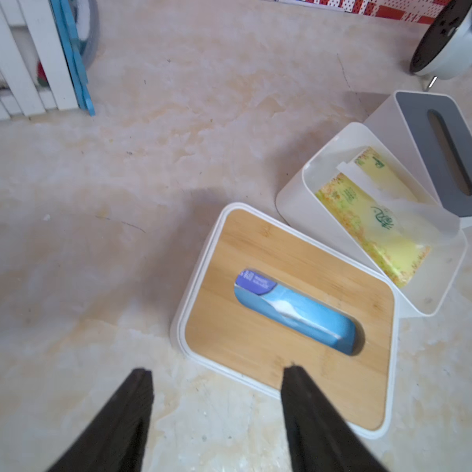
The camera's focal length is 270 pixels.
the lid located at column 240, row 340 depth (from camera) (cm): 19.5
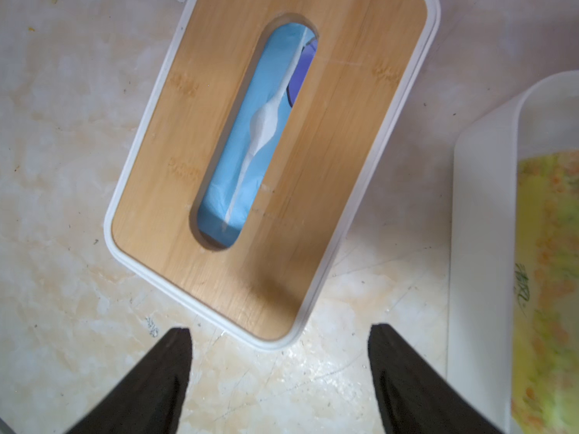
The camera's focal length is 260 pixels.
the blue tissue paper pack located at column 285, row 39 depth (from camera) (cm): 13.6
